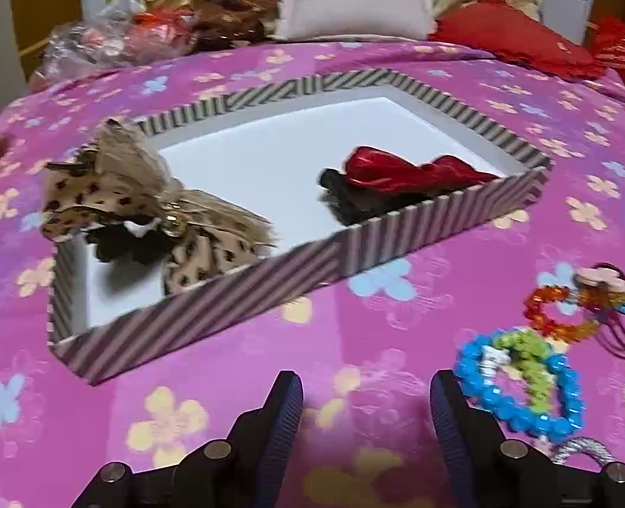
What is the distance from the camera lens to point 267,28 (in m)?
0.805

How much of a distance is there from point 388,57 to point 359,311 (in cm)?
45.8

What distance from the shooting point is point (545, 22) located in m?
0.911

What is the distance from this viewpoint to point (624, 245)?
8.29 inches

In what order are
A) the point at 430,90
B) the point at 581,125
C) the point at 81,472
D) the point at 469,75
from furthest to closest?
the point at 469,75 > the point at 581,125 > the point at 430,90 > the point at 81,472

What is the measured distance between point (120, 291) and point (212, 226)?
74 mm

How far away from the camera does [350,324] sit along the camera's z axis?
17.8 cm

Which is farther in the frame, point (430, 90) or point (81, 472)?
point (430, 90)

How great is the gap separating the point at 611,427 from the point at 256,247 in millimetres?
215

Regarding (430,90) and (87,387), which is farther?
(430,90)

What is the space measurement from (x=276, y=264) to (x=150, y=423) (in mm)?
95

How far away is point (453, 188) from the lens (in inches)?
8.18

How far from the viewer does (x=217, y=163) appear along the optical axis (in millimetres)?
293

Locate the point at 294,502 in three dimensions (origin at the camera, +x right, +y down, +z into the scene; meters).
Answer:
(-0.010, 0.095, 0.118)

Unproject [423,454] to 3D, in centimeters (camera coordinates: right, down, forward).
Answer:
(4.3, 8.1, 12.8)

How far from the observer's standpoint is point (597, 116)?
1.390 ft

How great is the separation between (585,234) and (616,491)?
0.236 m

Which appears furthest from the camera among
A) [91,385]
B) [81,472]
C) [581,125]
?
[581,125]

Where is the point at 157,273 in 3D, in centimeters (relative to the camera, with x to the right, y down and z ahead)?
(-9.4, 1.0, 20.8)

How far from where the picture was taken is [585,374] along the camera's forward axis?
0.467 feet

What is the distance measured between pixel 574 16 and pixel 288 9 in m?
1.023

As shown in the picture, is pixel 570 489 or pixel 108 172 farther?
pixel 108 172

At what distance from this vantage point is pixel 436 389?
10.7cm
